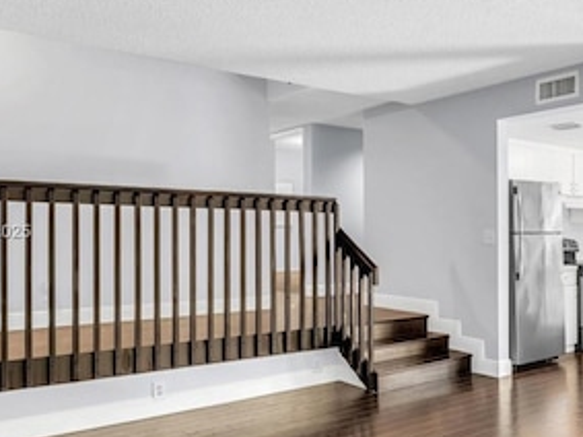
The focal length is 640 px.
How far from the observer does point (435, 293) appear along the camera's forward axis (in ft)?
20.0

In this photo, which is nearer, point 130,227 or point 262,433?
point 262,433

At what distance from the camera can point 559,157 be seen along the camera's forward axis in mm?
6849

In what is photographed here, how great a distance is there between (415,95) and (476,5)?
2433mm

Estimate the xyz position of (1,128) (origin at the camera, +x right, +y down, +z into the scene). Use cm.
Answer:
(-202, -65, 520)

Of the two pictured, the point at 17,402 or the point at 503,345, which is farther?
the point at 503,345

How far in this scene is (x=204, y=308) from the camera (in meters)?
5.93

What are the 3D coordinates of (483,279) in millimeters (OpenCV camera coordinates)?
(1758, 553, 5569)

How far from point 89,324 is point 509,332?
355 centimetres

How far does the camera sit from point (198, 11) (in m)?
3.96

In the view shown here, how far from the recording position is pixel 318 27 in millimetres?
4092

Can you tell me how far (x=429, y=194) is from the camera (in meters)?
6.17

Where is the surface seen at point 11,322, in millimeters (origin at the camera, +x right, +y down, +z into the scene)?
(-1978, 771, 5211)

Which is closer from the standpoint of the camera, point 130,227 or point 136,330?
point 136,330

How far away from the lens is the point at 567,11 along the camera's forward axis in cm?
350

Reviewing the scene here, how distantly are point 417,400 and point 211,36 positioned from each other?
3046 millimetres

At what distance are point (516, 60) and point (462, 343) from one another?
8.73 feet

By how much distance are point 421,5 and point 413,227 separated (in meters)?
3.12

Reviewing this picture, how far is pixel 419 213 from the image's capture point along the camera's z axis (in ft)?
20.6

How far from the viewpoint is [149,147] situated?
18.8 feet

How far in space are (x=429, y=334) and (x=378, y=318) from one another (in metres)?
0.54
